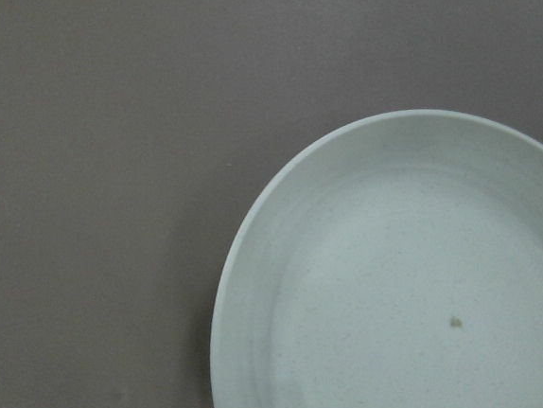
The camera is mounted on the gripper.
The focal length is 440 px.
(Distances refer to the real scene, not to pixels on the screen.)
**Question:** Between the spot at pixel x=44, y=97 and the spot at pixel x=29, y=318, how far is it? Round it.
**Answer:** 10 cm

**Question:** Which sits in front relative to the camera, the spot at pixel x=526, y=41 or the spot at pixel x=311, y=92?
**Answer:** the spot at pixel x=311, y=92

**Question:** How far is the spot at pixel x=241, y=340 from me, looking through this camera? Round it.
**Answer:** 18 cm

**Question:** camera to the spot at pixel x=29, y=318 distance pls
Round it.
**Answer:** 17 cm

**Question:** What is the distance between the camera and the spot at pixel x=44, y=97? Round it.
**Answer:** 19 cm

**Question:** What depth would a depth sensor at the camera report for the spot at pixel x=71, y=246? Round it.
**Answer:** 18 cm

